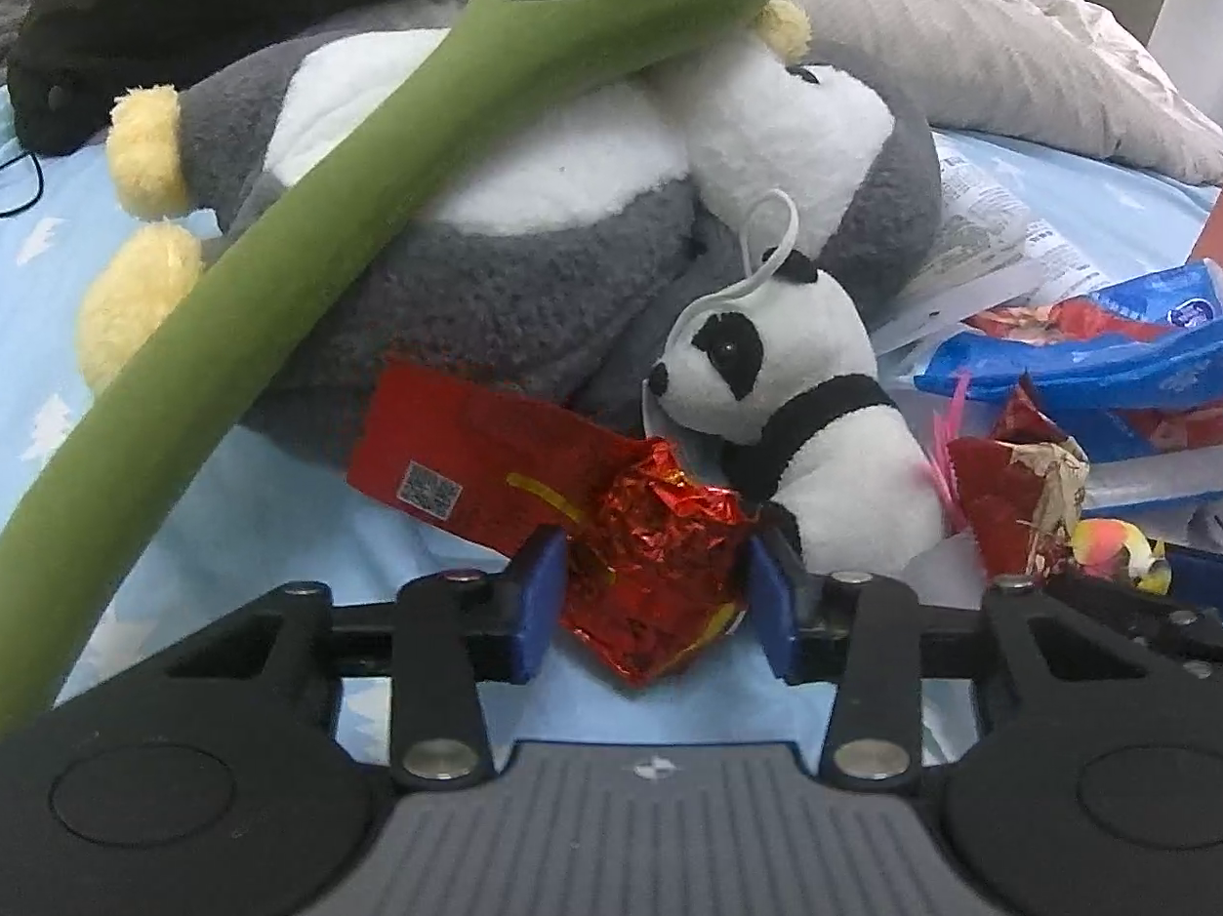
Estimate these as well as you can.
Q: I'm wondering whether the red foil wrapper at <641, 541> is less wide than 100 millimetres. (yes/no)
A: Yes
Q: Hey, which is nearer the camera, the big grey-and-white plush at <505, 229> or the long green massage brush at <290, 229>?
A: The long green massage brush
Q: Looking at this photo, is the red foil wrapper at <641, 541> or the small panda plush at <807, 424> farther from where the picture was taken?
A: The small panda plush
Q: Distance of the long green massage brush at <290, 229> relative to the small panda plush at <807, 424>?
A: 0.136 metres
